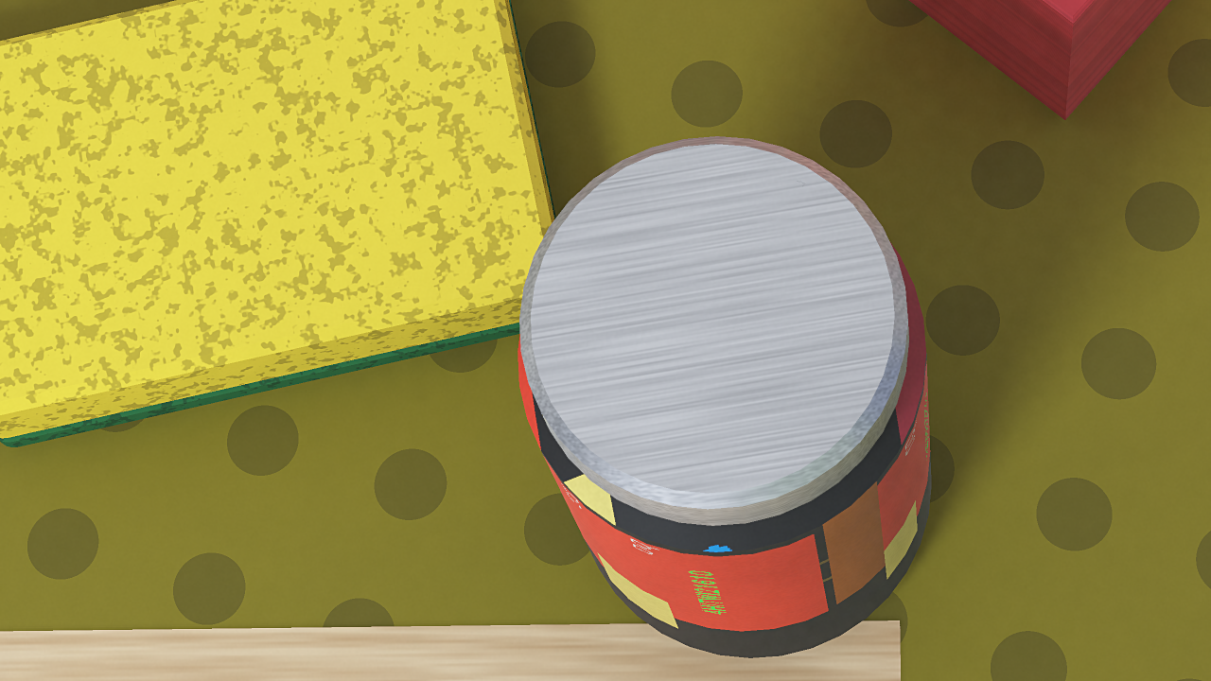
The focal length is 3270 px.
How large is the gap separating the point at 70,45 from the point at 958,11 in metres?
0.170

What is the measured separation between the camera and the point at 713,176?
0.511 meters

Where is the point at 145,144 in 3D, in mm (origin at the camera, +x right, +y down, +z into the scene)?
(-87, -37, 619)

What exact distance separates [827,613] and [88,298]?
0.151m

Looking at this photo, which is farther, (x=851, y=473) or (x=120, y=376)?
(x=120, y=376)

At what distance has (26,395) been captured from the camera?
60.8 centimetres

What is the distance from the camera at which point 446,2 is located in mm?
621

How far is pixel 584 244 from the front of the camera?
0.510m

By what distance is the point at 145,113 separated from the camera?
0.621 meters

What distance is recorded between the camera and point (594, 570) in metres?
0.612

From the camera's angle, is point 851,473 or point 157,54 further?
point 157,54

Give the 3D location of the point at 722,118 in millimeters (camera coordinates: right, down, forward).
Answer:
(23, -43, 635)

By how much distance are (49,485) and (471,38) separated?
0.387 feet

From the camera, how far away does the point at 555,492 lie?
61.7 cm

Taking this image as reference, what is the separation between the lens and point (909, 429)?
0.517m
